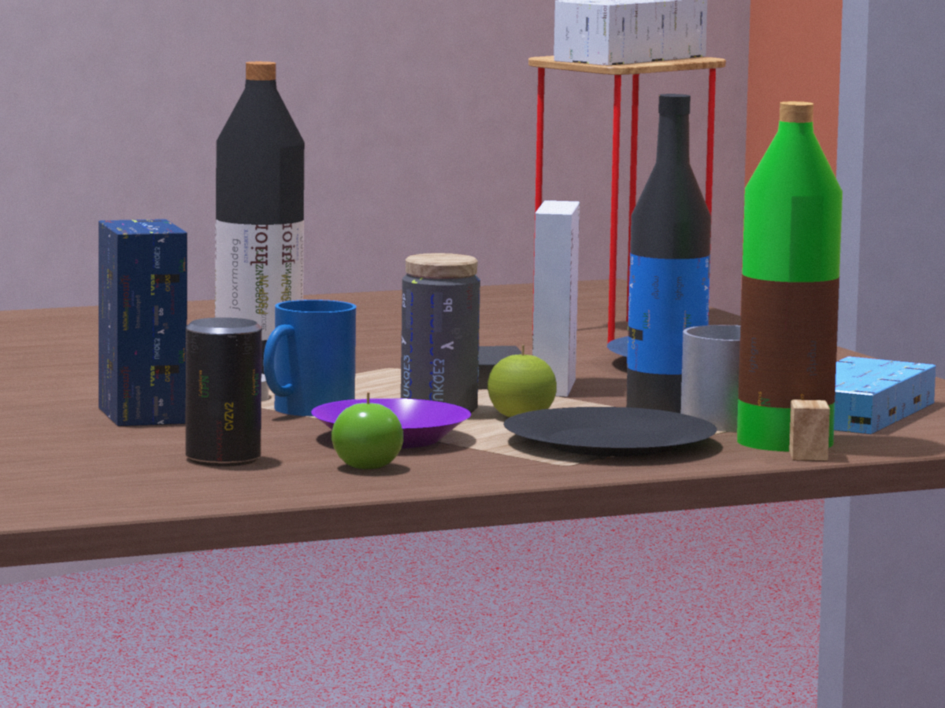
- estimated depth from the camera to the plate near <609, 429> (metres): 3.14
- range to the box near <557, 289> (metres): 3.30
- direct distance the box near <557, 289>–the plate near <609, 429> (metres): 0.22
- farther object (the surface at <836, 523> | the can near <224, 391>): surface at <836, 523>
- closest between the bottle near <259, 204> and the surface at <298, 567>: bottle near <259, 204>
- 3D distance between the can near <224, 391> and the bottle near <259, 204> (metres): 0.44
